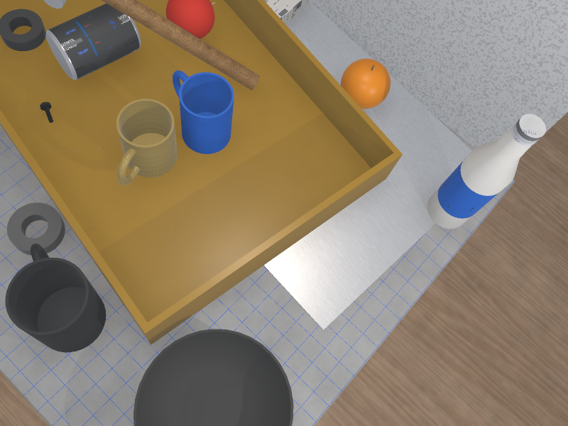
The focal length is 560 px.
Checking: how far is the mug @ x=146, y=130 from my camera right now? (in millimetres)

782 millimetres

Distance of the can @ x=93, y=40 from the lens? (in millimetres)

761 millimetres

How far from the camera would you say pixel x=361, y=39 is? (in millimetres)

1390 millimetres

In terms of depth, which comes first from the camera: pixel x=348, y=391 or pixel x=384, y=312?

pixel x=384, y=312

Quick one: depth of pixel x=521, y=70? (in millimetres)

1126 millimetres

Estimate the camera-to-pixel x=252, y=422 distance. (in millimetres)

662 millimetres

